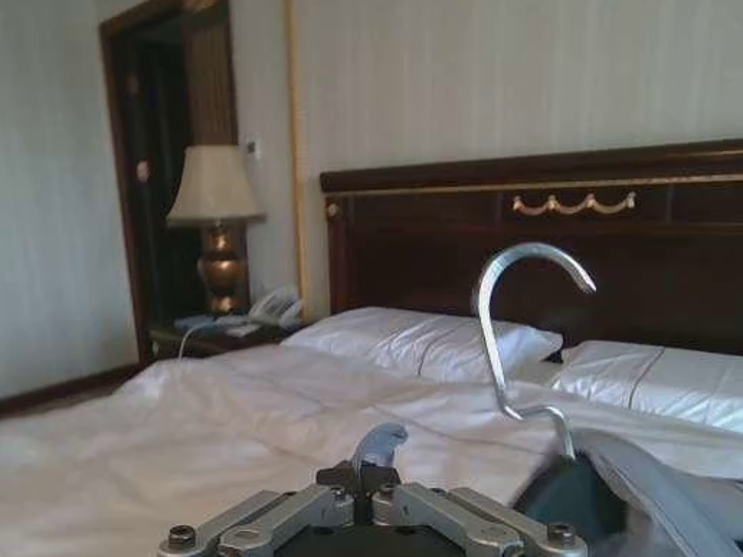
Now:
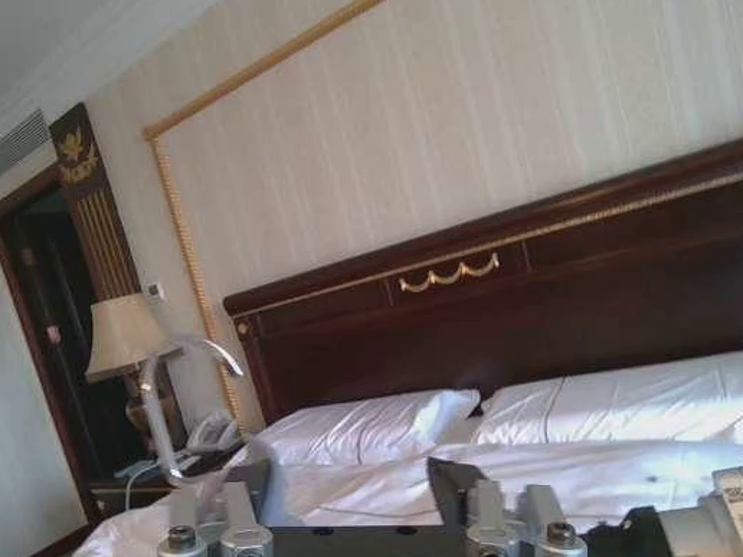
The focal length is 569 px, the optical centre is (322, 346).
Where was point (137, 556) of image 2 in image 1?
[183, 402]
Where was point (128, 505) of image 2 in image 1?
[182, 354]
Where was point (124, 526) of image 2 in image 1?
[175, 371]
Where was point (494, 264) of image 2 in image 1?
[628, 204]
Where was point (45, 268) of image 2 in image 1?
[147, 100]
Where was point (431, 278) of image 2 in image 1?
[550, 203]
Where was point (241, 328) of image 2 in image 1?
[331, 209]
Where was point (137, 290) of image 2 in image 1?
[235, 143]
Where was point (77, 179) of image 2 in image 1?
[198, 8]
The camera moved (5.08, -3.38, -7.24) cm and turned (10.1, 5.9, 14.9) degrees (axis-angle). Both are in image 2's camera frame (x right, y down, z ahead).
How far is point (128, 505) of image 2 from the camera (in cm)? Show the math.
In image 1: (182, 354)
Lens distortion: small
Without the rotation = (182, 354) rotated by (-10.1, -5.9, -14.9) degrees = (135, 502)
Disparity in x = 135 - 128 = 7 px, too small to triangulate
Depth by eye ≈ 226.0 cm
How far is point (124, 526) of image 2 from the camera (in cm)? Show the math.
In image 1: (175, 371)
Lens distortion: small
Without the rotation = (175, 371) rotated by (-10.1, -5.9, -14.9) degrees = (131, 523)
Disparity in x = 131 - 124 = 7 px, too small to triangulate
Depth by eye ≈ 158.4 cm
